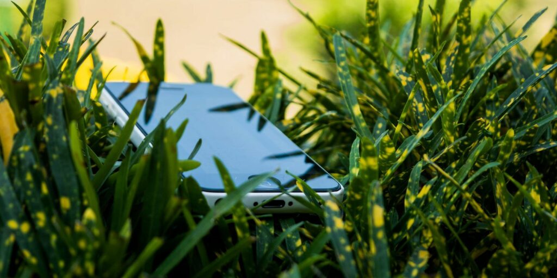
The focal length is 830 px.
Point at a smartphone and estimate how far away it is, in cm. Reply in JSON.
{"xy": [226, 142], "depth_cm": 43.1}
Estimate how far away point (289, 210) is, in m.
0.358
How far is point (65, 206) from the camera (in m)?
0.294
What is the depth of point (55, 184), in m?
0.301
